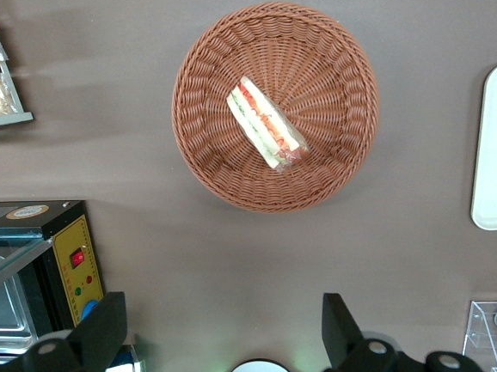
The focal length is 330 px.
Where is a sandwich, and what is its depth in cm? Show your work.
Pixel: (264, 124)
Edge pixels: (247, 138), (279, 110)
Size in pixels = √((279 − 247)² + (138 − 110)²) = 43 px
Real size ≈ 5.5 cm
Distance = focal length × real size ÷ size in pixels = 330 × 5.5 ÷ 43 = 42.2 cm
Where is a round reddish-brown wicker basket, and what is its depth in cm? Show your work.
Pixel: (206, 83)
Edge pixels: (274, 3), (274, 212)
Size in pixels = 212 − 3 = 209 px
Real size ≈ 29.1 cm
Distance = focal length × real size ÷ size in pixels = 330 × 29.1 ÷ 209 = 45.9 cm
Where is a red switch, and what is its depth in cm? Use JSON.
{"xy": [77, 258], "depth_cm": 56.7}
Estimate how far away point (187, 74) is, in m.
0.463
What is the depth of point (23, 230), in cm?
48.5
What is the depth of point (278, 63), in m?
0.488
